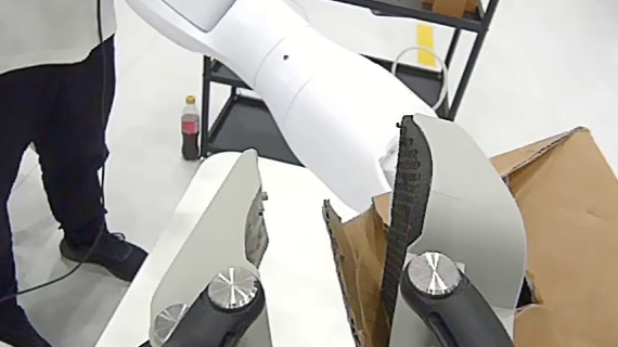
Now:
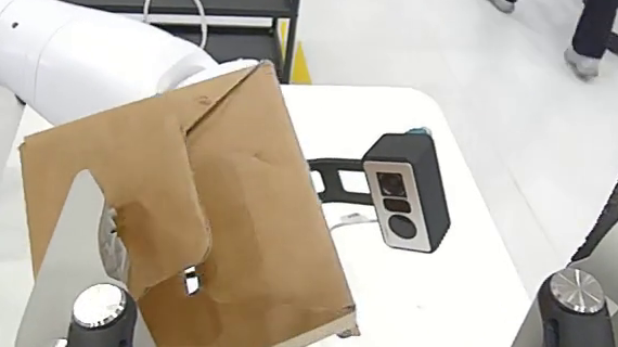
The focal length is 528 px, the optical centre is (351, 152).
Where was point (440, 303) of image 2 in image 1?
out of view
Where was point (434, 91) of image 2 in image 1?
hidden
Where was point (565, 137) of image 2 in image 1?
out of view
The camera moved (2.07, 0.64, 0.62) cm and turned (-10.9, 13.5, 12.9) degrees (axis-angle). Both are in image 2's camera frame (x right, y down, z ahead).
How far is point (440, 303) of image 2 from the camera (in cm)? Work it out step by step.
Match in image 1: out of view, so can't triangulate
Estimated depth ~ 57.7 cm
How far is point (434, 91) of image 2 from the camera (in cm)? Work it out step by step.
Match in image 1: hidden, so can't triangulate
Estimated depth ~ 194.5 cm
